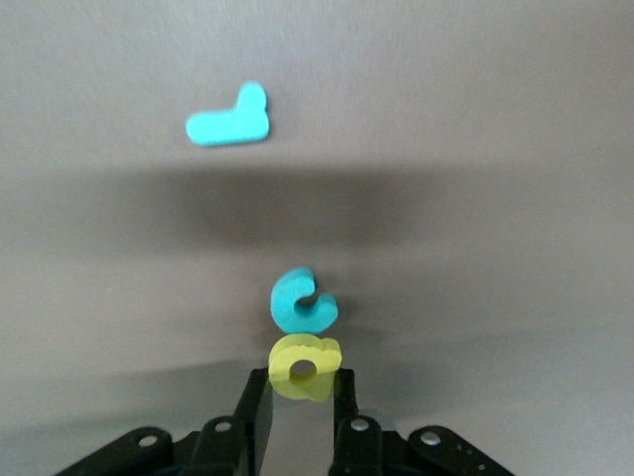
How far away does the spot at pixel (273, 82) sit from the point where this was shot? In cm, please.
13.1cm.
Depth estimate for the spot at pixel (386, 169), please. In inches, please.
5.7in.
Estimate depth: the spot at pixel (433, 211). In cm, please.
15.1cm.
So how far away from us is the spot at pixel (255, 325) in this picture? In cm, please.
15.9cm.
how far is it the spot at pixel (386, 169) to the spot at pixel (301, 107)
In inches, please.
1.4in.
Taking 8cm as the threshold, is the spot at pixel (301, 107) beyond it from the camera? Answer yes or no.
Yes.
